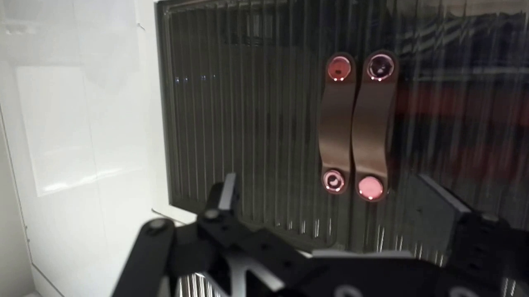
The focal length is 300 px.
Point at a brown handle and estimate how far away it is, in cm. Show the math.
Location: (375, 98)
Edge pixels: (366, 200), (379, 51)
Size in pixels = sqrt((379 - 366)^2 + (200 - 51)^2) = 150 px
Real size: about 9.5 cm
Distance = focal length * real size / size in pixels = 300 * 9.5 / 150 = 19.0 cm
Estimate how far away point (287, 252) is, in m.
0.088
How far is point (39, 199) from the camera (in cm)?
176.6
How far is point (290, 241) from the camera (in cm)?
25.5
